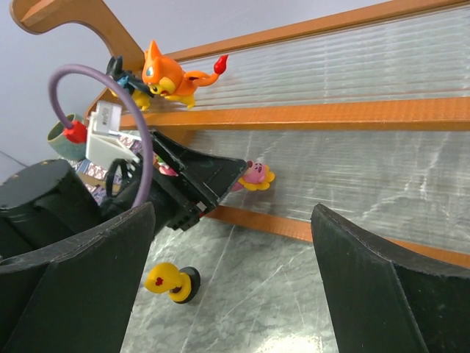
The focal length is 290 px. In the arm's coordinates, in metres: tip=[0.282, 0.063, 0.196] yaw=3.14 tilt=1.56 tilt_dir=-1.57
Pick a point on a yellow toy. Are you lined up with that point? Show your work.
Yellow toy: pixel (181, 283)
Where the gripper would land if lowered straight down: (328, 305)
Gap right in the image ≈ -0.164 m
Gap up in the image ≈ 0.038 m
Image right, in the arm's axes = (cos(yaw), sin(yaw)) = (cos(3.14), sin(3.14)) = (-1.000, 0.002)
Image up, in the arm's axes = (-sin(yaw), cos(yaw)) = (-0.002, -1.000)
Move = gap right × image right + gap up × image up = -0.164 × (-1.000, 0.002) + 0.038 × (-0.002, -1.000) = (0.164, -0.038) m
Goal = tip + move = (0.282, 0.063) + (0.164, -0.038) = (0.446, 0.025) m
Length of the move = √(0.164² + (-0.038)²) = 0.168 m
Lined up (within 0.02 m)? 0.168 ≥ 0.02, so no
